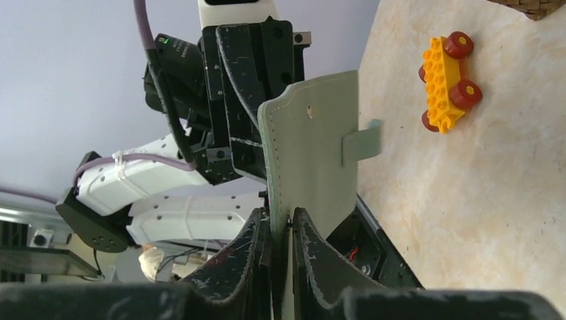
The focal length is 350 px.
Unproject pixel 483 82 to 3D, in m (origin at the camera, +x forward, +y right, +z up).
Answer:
(0.336, 0.195, 0.075)

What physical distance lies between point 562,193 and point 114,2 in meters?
0.746

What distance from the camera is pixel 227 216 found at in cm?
49.4

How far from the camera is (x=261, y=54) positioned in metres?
0.237

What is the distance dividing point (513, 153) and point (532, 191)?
0.039m

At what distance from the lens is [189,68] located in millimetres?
310

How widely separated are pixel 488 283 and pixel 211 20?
296 millimetres

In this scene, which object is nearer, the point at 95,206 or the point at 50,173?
the point at 95,206

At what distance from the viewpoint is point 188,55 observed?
311mm

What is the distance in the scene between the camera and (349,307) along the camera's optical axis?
0.110ft

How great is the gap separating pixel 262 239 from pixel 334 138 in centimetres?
7.8

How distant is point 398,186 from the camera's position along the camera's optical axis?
45.6 centimetres

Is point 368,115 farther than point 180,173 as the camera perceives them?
Yes

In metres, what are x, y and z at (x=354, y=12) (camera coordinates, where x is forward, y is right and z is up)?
(0.724, 0.148, 0.302)

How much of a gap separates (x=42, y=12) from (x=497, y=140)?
0.780 m

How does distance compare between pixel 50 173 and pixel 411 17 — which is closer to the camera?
pixel 411 17

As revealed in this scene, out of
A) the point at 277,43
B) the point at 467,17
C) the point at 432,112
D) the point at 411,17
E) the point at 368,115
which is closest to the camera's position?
the point at 277,43

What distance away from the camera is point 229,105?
25.0cm

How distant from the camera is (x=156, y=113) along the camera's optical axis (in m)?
0.751

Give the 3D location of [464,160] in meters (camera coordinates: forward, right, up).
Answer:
(0.340, 0.178, 0.000)

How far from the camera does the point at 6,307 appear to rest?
0.033 meters

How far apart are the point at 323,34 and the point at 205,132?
459 millimetres

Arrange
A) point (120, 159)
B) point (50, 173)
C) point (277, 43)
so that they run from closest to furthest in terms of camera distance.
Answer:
point (277, 43) → point (120, 159) → point (50, 173)
